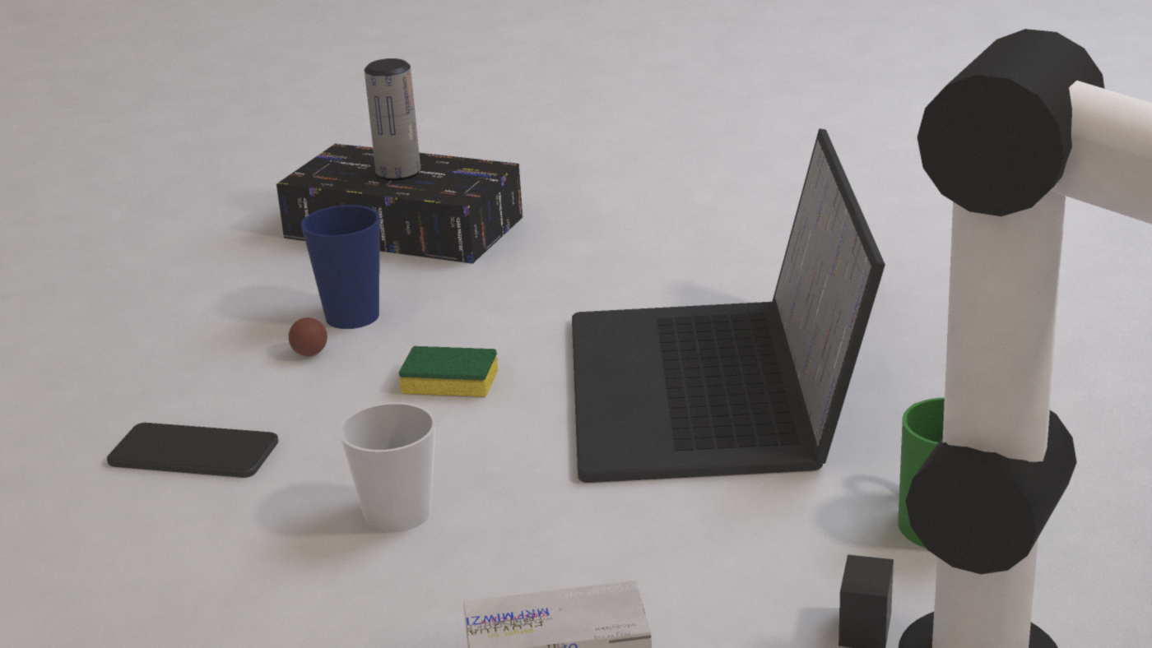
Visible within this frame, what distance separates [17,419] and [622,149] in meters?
0.893

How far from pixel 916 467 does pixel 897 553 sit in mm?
75

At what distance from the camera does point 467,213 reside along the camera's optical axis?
1.877m

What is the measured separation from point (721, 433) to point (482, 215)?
1.676 ft

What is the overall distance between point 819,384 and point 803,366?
0.231 feet

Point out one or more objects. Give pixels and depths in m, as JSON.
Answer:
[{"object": "ball", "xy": [308, 336], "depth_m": 1.699}, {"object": "can", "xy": [392, 118], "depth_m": 1.915}]

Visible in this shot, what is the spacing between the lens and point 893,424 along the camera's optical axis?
1.542 meters

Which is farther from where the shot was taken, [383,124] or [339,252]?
[383,124]

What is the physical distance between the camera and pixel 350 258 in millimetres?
1729

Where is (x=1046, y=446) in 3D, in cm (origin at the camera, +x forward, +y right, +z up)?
(110.3, 31.0, -8.1)

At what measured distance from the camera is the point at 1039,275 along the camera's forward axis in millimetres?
1025

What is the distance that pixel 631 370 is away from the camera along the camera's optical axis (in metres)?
1.636

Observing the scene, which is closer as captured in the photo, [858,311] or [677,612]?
[677,612]

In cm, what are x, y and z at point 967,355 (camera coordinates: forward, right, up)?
(106.0, 24.8, -2.0)

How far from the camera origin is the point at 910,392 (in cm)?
159.3

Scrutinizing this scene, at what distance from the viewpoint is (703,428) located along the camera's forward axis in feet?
5.012

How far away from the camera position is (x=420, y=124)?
2329 millimetres

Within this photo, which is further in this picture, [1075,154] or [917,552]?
[917,552]
